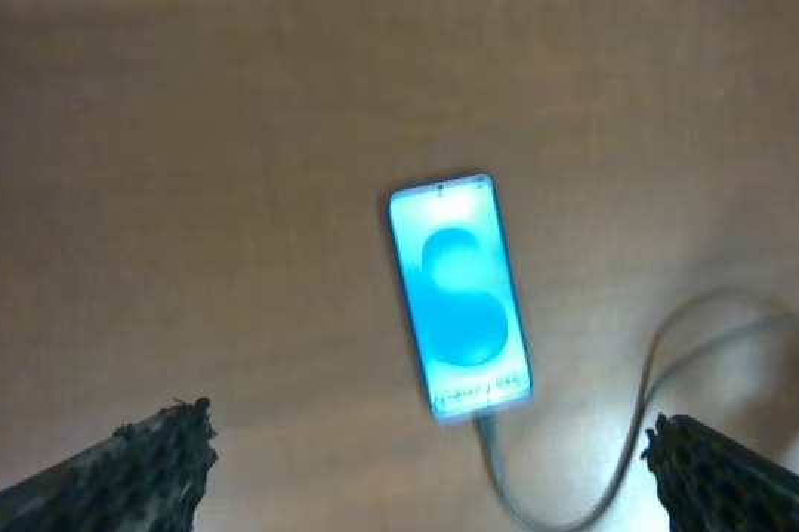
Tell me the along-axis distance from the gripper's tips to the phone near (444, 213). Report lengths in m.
0.232m

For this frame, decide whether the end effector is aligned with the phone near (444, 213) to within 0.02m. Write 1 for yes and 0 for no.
0

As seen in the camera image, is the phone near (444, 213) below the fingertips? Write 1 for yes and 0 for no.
0

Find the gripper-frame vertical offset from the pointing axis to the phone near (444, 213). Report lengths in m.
0.037m down

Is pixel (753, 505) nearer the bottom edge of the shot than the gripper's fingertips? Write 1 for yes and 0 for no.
1

